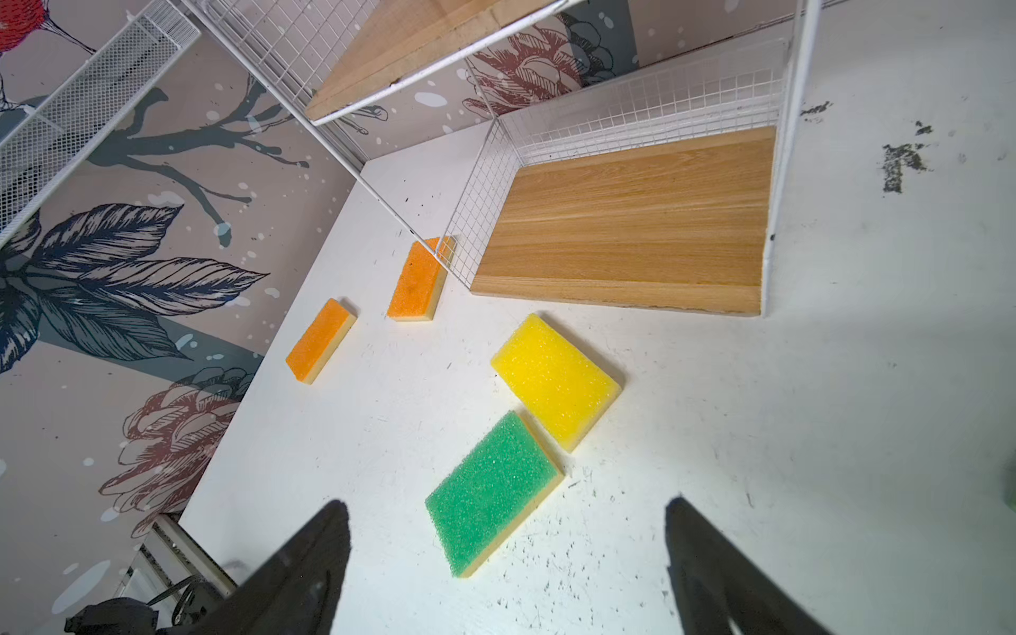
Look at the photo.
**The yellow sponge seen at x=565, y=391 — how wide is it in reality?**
6.7 cm

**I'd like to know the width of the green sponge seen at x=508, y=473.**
7.3 cm

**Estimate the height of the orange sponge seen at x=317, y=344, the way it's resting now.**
2.1 cm

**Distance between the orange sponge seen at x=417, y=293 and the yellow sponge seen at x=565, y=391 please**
25.2 cm

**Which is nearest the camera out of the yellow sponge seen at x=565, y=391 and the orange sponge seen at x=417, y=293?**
The yellow sponge

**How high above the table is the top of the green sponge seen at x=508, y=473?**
2.1 cm

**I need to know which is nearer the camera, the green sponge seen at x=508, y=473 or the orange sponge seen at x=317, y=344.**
The green sponge

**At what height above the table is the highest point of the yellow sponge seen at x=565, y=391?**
2.1 cm

